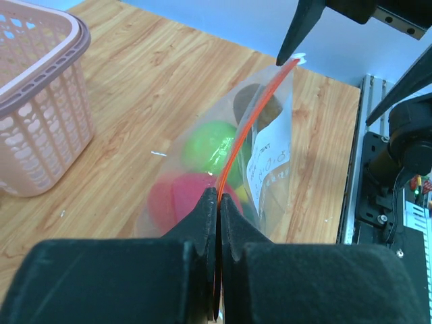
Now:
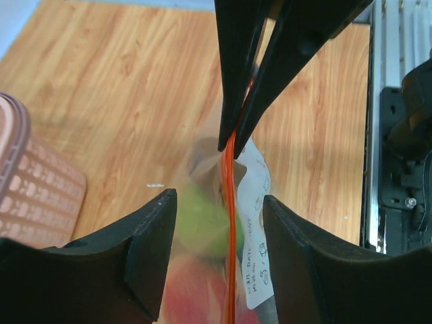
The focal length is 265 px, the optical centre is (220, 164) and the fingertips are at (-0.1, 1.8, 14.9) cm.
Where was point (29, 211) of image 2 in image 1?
[37, 131]
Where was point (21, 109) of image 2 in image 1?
[86, 30]
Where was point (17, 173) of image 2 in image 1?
[46, 88]
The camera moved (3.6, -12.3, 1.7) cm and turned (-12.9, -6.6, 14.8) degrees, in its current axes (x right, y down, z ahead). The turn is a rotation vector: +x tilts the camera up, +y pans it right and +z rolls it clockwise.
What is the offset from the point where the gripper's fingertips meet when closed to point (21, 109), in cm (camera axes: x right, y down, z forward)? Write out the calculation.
In image 1: (86, 30)
Lens distortion: small
Corrected for the turn = (86, 30) rotated by (12.9, 6.6, -14.8) degrees = (68, -3)
Shift in y = -3 - 109 = -112 px
Pixels from centre = -3 - 164 = -167 px
Depth = (focal length * move down - pixels from centre * move ahead) / shift = (265 * (-12.3) - (-167) * 1.7) / (-112) = (-3259.5 - (-283.9)) / (-112) = -2975.6 / (-112) = 26.6 cm
Right of the camera ≈ -20.3 cm
Down from the camera ≈ -5.6 cm
Offset = (right, down, depth) - fingertips = (-20.3, -5.6, 26.6) - (-0.1, 1.8, 14.9) = (-20.2, -7.4, 11.7) cm
Between the fingers? no
